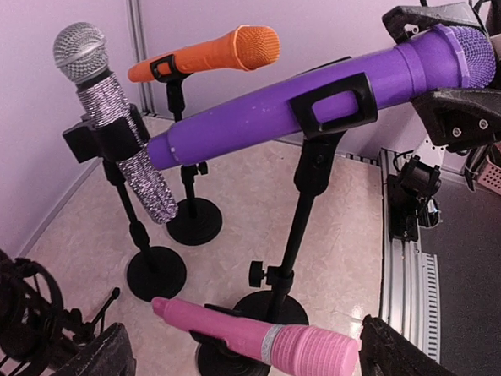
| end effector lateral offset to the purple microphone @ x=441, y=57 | Right 4.3 inches. |
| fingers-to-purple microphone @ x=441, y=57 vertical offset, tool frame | Up 3.8 inches. |
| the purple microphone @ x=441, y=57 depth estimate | 5.0 inches. |
